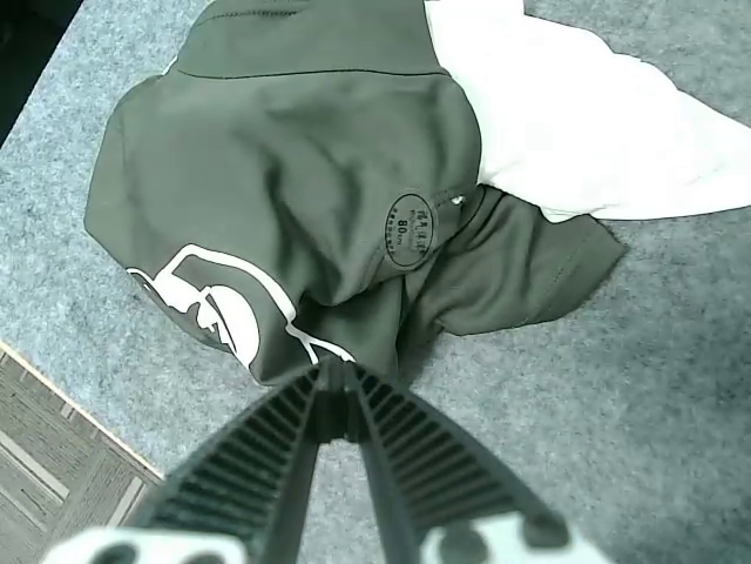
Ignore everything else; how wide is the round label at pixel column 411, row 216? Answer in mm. 21 mm
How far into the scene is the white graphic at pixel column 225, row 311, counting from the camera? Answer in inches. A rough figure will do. 9 in
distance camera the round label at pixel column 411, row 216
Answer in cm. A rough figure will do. 23 cm
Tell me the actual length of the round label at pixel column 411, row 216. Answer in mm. 32 mm
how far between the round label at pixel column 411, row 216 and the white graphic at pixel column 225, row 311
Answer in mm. 91 mm
